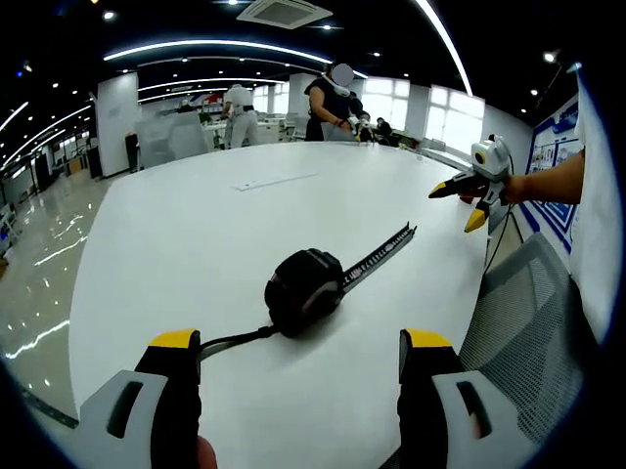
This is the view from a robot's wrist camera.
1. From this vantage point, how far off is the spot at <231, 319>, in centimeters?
Estimated at 22 cm.
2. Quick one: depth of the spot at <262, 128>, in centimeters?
Roughly 315 cm from the viewpoint.
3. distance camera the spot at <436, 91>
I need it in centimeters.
I'd estimate 381 cm.
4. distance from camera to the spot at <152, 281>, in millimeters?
Roughly 240 mm from the viewpoint.
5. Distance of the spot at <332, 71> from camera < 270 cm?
yes
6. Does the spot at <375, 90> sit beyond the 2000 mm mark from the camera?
yes
